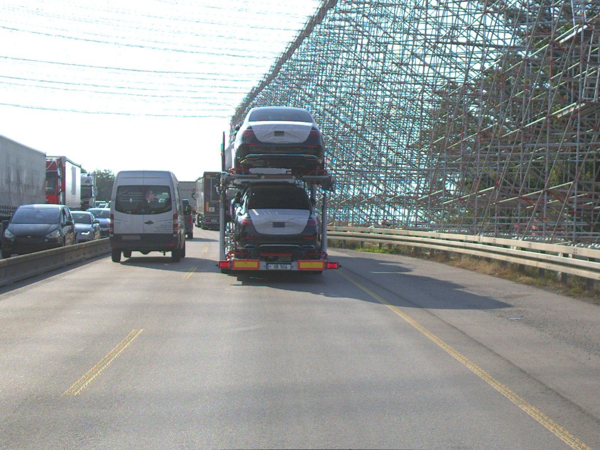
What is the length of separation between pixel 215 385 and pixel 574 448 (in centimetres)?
389

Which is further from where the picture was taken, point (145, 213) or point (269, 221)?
point (145, 213)

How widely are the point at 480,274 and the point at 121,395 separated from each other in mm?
21802

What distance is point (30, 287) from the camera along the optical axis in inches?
988

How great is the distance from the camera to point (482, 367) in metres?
13.2

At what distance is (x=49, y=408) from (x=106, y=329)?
6.51 m

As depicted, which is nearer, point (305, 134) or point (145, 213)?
point (305, 134)

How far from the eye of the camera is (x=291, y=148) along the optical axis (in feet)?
86.7

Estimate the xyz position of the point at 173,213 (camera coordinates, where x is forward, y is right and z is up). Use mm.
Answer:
(35559, -3499, 313)

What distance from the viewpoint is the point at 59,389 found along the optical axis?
11.1 m

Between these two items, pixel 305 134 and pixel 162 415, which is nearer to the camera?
pixel 162 415

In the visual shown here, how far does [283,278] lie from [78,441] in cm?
2075

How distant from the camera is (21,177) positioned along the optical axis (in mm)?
47817

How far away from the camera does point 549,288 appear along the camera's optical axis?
2700 cm

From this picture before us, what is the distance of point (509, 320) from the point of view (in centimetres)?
1907

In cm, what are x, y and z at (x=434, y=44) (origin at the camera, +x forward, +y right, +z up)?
(6087, 635, 851)

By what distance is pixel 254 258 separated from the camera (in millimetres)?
27274

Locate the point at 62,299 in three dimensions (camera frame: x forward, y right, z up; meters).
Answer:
(21.60, -3.99, -1.24)

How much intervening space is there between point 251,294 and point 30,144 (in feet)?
93.5

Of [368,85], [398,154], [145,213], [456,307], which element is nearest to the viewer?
[456,307]

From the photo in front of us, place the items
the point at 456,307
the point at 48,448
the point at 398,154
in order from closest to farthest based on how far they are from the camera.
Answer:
the point at 48,448, the point at 456,307, the point at 398,154

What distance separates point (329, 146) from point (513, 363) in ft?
43.2

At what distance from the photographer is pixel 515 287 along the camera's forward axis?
27176 mm
